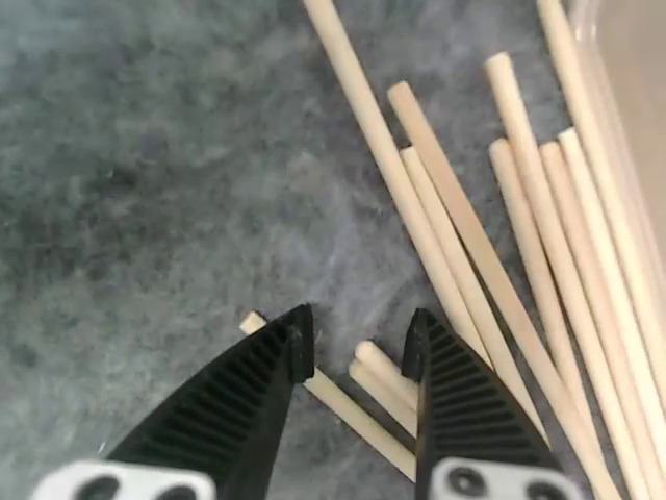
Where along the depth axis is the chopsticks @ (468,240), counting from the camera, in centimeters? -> Around 12 centimeters
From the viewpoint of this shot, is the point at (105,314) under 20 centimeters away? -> Yep
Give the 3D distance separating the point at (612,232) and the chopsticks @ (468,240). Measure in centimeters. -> Around 4 centimeters
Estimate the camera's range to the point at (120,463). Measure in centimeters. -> Around 8 centimeters
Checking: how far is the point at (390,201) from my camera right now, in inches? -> Around 5 inches
